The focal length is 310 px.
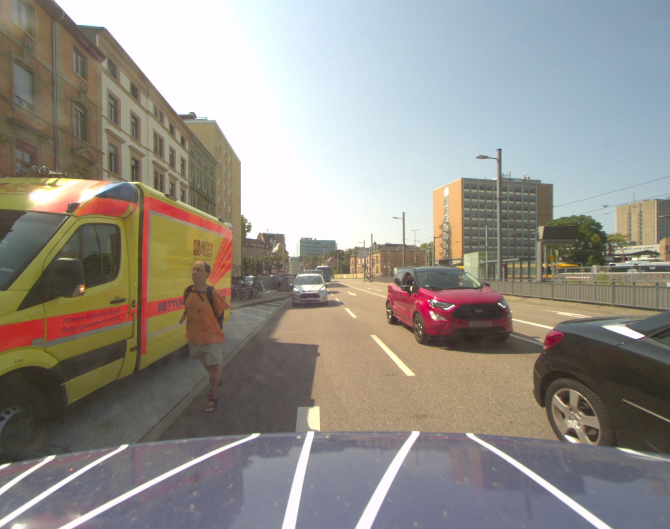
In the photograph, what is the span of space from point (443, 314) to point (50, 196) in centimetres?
593

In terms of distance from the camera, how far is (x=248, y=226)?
244 feet

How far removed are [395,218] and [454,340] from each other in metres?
35.0

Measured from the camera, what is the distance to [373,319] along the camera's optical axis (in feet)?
34.9

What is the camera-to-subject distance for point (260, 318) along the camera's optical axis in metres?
11.4

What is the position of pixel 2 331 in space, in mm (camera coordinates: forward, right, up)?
(2093, -2461, -493)

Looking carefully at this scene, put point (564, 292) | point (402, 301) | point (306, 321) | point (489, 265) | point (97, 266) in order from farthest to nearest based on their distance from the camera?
point (489, 265) → point (564, 292) → point (306, 321) → point (402, 301) → point (97, 266)

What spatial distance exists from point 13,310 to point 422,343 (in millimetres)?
5818

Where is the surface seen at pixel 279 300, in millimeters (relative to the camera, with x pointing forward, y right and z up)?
(18721, -3444, -2241)

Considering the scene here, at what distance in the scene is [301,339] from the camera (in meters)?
7.71

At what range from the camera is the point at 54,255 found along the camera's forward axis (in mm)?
2594

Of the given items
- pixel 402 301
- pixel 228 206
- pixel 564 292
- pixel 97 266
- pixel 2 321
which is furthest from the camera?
pixel 228 206

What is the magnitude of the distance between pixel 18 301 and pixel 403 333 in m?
7.52

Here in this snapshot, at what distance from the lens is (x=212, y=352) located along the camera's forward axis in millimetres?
3298

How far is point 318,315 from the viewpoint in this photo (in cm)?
1198

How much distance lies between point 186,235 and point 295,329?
16.4 feet

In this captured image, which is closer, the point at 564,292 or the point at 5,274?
the point at 5,274

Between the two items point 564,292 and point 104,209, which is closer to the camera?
point 104,209

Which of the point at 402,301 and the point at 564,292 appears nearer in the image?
the point at 402,301

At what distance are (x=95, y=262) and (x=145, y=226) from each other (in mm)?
725

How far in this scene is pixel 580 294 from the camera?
44.5ft

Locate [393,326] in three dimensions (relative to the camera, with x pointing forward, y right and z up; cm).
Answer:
(882, 161, -175)

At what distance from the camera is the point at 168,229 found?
4.36m
